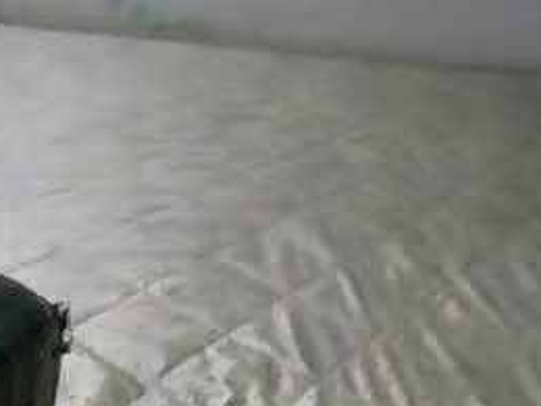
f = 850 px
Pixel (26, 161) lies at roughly 941 millimetres from the camera.
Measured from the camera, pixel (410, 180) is 1059 millimetres away.
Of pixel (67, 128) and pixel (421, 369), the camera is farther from pixel (67, 128).
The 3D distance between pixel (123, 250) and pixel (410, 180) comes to 406 millimetres.
